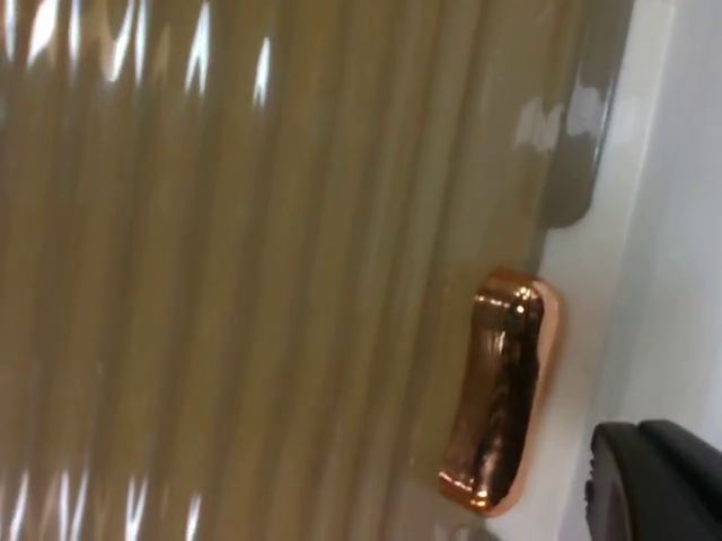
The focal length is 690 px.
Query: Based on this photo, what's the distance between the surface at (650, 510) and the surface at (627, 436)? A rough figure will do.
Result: About 2 centimeters, straight-line.
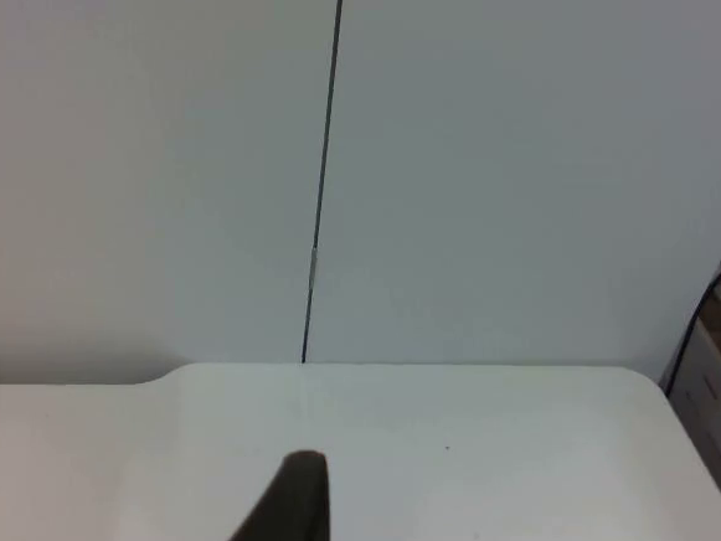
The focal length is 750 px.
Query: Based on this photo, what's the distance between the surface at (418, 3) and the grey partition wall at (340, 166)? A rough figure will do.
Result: About 14 centimeters, straight-line.
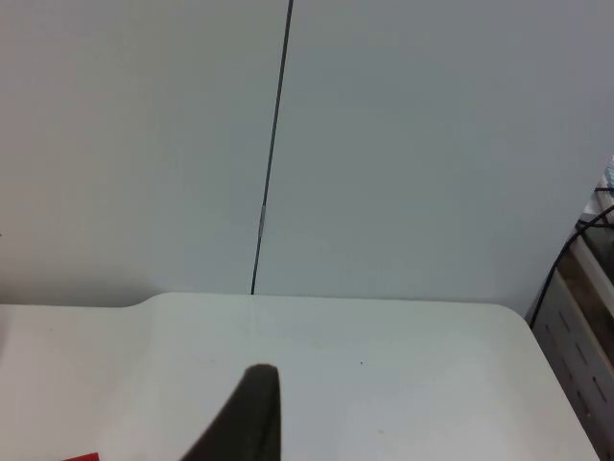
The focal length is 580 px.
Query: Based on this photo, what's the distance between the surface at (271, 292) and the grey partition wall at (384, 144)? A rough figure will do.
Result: About 26 centimeters, straight-line.
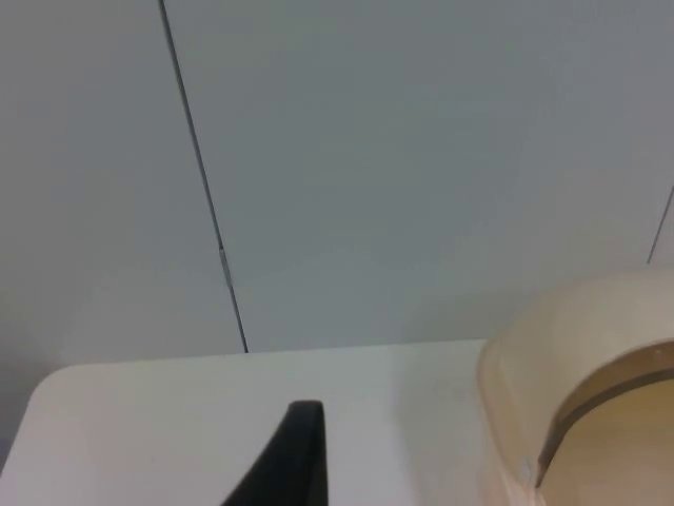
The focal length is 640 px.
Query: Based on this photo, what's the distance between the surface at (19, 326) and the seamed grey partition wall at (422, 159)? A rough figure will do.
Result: About 41 centimeters, straight-line.
